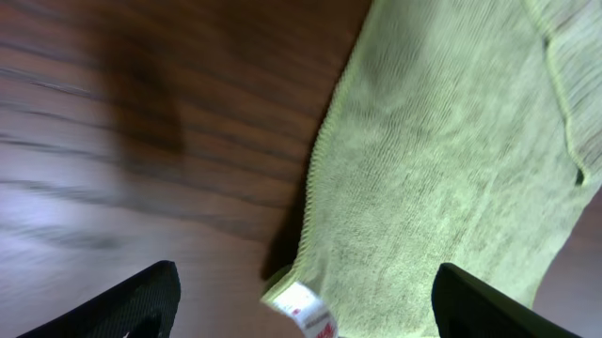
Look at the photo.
TCP correction for the green cloth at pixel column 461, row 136:
Right: 3.9 in, up: 0.3 in.
the green cloth along-axis offset from the gripper tips:
4.2 in.
